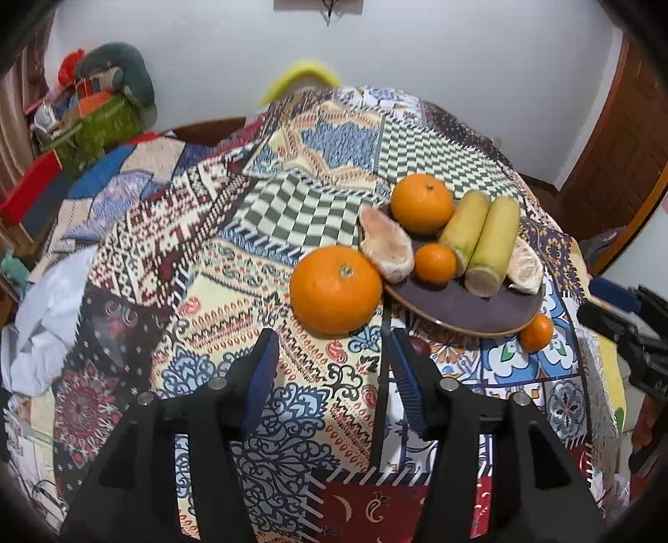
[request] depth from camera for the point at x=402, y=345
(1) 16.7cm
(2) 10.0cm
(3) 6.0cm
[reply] (2) 10.0cm
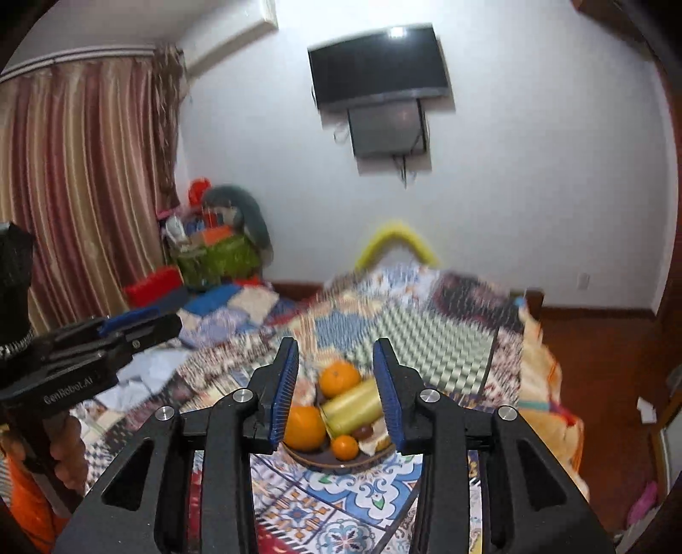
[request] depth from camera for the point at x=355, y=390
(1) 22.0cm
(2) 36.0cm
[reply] (2) 36.0cm
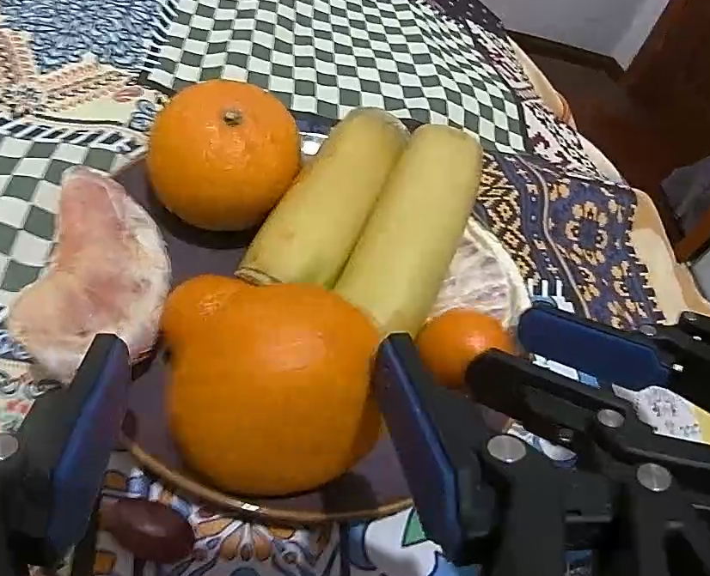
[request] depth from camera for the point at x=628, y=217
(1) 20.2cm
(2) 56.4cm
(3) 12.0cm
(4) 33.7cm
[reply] (4) 33.7cm
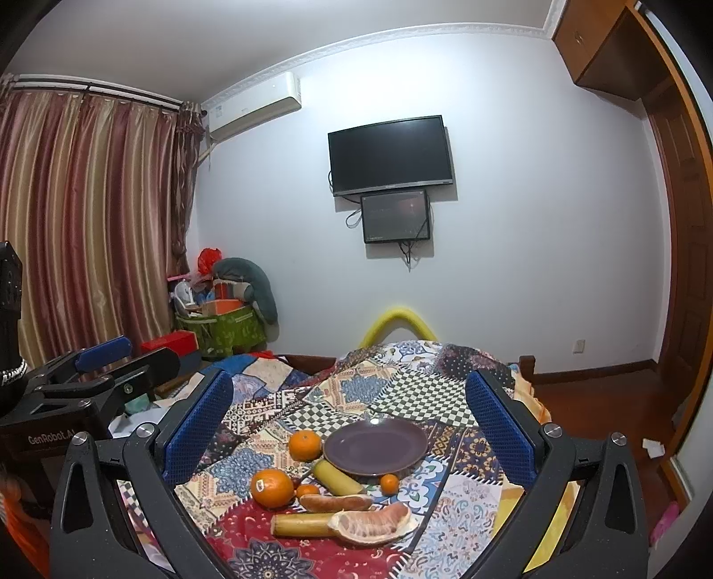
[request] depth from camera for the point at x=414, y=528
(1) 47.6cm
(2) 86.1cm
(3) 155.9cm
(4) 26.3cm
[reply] (4) 26.3cm
